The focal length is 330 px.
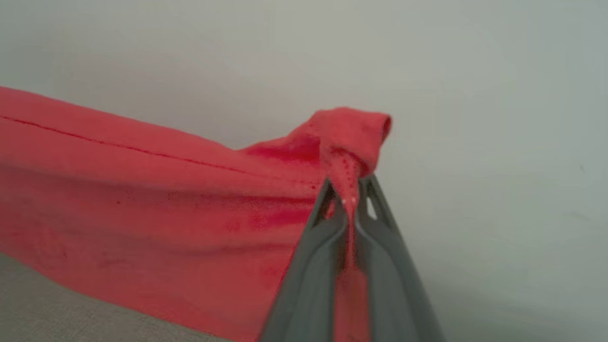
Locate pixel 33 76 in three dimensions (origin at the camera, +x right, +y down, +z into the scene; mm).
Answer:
(-280, -98, 358)

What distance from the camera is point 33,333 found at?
0.833 ft

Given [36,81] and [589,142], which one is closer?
[589,142]

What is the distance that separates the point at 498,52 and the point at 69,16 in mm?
352

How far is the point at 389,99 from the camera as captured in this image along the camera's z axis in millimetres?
252

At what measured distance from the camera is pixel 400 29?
0.216 metres

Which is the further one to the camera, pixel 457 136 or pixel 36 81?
pixel 36 81

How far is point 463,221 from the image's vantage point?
0.311 m

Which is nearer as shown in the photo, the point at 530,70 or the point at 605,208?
the point at 530,70

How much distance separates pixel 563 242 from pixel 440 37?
0.245 meters

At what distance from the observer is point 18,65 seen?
1.160 ft

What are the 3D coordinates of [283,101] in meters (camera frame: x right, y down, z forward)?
(-0.018, -0.060, 0.283)

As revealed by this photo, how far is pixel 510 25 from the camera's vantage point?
19.2 centimetres

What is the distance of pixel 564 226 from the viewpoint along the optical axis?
0.277 meters

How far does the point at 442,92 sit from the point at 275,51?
0.134 m

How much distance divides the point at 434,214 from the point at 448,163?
6.7 cm

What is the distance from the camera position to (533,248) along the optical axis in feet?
1.002
